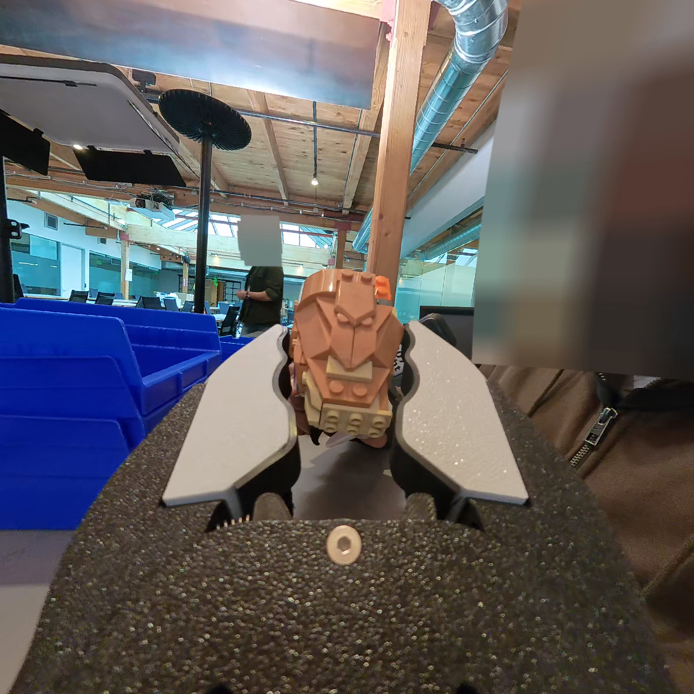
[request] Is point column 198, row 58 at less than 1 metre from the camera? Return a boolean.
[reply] False
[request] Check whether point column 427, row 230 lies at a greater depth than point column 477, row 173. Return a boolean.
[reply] True
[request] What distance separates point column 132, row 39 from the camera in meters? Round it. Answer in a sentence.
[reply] Point column 132, row 39 is at a depth of 1.7 metres.
